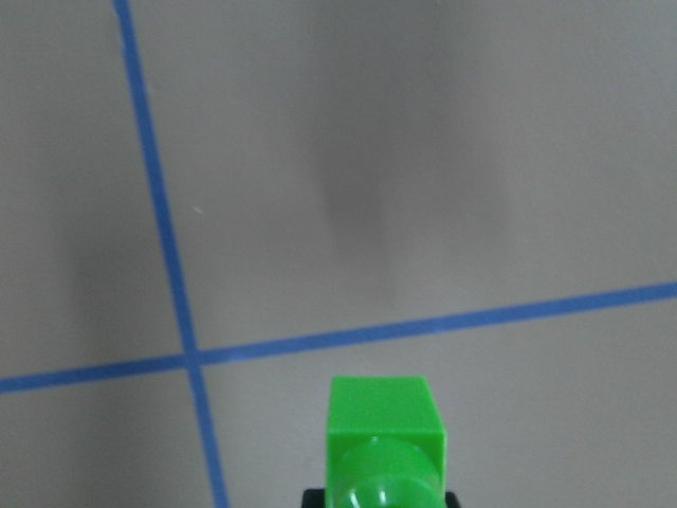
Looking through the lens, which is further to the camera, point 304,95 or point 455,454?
point 455,454

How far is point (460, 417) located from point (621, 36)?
257 mm

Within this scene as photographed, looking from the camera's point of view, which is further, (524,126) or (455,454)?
(455,454)

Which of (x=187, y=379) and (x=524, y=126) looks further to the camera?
(x=187, y=379)

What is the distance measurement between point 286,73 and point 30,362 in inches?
9.96

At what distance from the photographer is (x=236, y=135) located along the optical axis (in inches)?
12.03

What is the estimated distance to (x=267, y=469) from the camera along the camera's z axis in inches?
12.90

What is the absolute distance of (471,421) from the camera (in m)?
0.32

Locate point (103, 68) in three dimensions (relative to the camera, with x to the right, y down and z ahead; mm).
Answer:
(-147, -114, 303)

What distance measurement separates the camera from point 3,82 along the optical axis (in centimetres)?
30.5

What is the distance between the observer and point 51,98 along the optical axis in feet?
1.00

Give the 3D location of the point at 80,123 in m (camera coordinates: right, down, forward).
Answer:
(-0.163, -0.081, 0.307)

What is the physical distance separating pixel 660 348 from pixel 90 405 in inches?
14.76

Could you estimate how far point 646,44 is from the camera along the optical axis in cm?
29.5

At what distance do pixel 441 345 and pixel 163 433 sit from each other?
194 millimetres

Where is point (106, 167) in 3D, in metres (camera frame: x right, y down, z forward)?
(-0.148, -0.054, 0.309)

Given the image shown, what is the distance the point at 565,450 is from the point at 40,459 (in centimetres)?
35.2

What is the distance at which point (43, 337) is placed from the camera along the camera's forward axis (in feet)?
1.06

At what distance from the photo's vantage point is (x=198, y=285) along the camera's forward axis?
1.037 ft

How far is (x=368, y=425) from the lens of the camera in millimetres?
144

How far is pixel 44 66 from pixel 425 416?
1.014 feet
